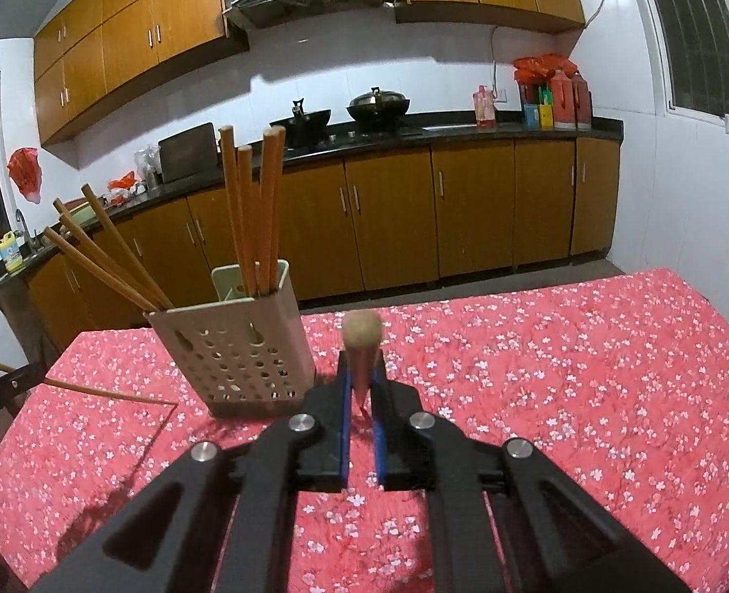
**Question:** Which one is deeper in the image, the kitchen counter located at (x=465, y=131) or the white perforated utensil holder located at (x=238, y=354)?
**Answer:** the kitchen counter

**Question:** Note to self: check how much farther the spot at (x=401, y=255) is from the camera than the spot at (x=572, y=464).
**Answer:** 51.3in

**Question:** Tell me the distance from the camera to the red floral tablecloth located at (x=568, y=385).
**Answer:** 10.6in

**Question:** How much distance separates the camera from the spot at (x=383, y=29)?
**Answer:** 53.1in

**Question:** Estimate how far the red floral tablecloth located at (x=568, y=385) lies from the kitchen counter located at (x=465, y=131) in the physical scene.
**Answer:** 55.3in

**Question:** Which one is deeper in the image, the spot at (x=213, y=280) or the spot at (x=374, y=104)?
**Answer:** the spot at (x=374, y=104)

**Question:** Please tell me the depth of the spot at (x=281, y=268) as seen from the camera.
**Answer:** 10.1in

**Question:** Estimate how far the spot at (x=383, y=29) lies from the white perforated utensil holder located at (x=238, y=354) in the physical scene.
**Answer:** 76.7in

